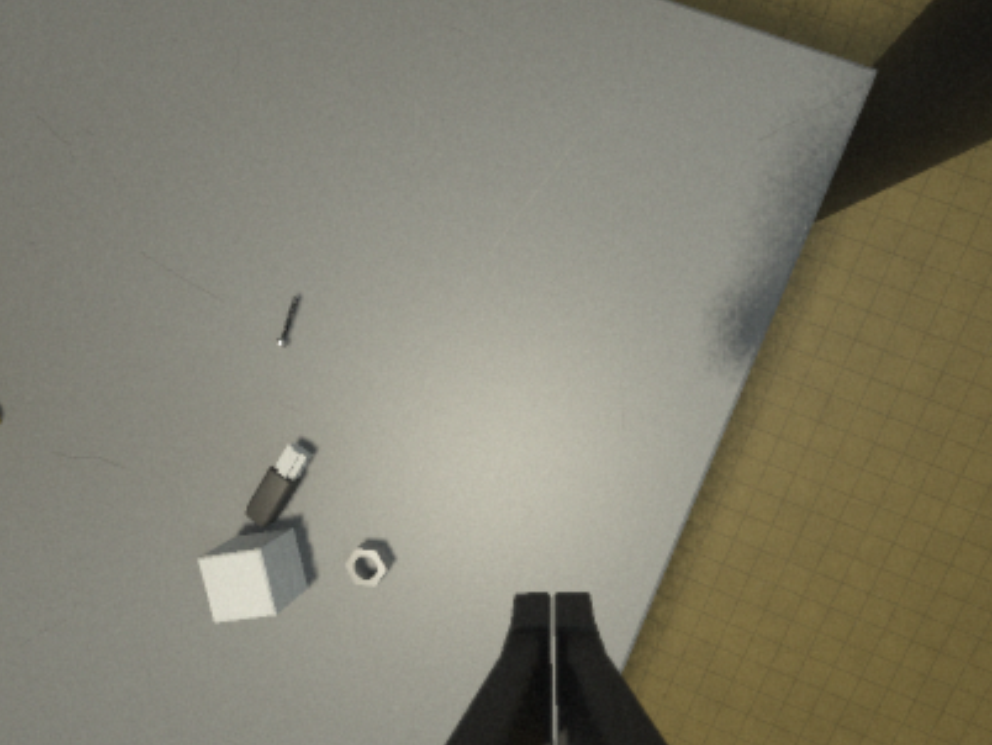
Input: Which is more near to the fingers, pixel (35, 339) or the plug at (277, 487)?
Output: The plug at (277, 487)
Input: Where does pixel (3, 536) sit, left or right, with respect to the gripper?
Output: Left
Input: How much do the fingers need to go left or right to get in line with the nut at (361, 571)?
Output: Left: 9.9 centimeters
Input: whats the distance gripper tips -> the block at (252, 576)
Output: 25.3 centimeters
